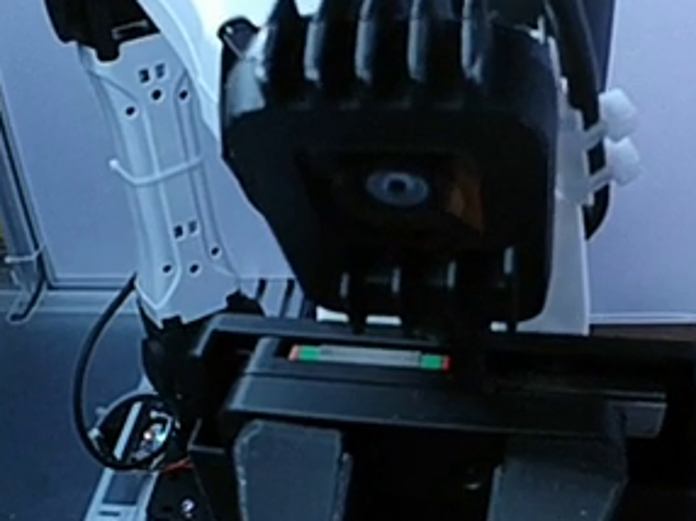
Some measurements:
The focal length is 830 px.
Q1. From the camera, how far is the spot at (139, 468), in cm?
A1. About 62.2 cm from the camera.

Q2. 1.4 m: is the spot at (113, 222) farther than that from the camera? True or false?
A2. false

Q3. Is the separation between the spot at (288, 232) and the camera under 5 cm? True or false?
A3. false

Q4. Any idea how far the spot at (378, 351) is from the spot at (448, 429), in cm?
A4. My estimate is 2.4 cm.

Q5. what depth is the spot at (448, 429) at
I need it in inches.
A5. About 5.2 in.

